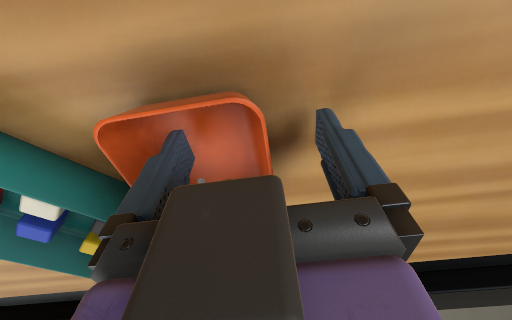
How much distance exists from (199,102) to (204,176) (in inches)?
3.71

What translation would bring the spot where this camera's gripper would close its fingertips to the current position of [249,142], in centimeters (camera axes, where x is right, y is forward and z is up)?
(-0.2, 1.8, -0.4)

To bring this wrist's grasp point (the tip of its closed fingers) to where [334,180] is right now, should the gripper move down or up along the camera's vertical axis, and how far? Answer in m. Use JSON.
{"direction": "down", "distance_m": 0.030}

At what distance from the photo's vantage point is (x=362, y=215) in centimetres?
6.7

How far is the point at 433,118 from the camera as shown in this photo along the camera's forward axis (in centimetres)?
16.8

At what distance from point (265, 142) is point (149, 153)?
102 mm

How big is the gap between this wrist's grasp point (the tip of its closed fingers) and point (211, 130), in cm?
3.4

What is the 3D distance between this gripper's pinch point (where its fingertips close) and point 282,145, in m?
0.037

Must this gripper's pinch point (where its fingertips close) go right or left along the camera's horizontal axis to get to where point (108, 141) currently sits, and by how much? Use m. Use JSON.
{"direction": "left", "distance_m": 0.095}

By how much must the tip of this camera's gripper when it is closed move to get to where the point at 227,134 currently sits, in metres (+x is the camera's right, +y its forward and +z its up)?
(-0.019, 0.013, 0.002)

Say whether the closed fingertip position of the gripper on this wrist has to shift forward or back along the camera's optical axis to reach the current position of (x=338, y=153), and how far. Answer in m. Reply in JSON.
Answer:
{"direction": "back", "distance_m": 0.050}

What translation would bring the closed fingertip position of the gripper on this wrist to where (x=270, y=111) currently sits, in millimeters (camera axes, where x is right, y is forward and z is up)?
(15, 4, 19)

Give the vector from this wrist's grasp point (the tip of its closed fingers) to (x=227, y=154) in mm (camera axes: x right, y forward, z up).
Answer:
(-21, 26, -13)

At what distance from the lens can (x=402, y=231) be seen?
0.072 meters

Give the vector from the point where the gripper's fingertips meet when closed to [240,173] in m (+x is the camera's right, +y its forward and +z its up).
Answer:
(-0.011, 0.041, -0.031)

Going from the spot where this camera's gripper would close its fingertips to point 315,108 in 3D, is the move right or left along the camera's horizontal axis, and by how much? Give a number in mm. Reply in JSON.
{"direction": "right", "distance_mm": 49}

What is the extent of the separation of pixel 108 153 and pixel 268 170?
110 millimetres

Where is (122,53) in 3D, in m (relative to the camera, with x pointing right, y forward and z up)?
(-0.085, 0.133, 0.068)

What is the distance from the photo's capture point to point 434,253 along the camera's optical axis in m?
0.316

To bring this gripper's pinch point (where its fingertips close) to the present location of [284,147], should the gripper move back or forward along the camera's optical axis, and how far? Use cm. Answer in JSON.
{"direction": "forward", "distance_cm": 2.6}
